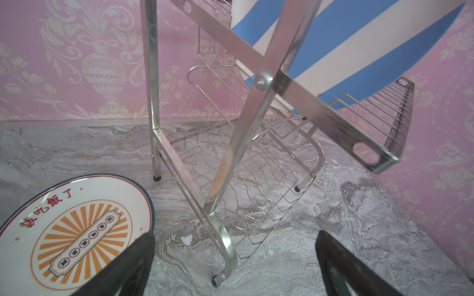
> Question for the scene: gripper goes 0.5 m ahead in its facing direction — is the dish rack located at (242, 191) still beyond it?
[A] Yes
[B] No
[B]
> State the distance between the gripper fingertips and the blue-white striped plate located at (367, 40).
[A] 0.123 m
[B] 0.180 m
[B]
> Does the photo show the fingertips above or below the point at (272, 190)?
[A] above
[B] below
[B]
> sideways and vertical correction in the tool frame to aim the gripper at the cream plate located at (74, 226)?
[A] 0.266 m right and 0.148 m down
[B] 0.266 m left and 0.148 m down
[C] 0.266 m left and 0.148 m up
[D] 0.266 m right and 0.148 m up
[B]
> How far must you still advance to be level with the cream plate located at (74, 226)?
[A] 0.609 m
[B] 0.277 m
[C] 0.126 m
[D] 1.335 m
[C]
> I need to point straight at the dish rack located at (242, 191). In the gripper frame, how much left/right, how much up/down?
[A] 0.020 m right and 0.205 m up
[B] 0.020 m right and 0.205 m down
[B]
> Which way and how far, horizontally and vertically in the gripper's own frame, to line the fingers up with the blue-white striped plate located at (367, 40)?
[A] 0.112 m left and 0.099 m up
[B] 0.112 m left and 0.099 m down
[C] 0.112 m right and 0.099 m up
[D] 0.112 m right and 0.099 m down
[C]
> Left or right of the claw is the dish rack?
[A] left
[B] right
[B]
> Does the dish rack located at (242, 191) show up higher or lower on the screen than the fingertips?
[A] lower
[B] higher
[B]
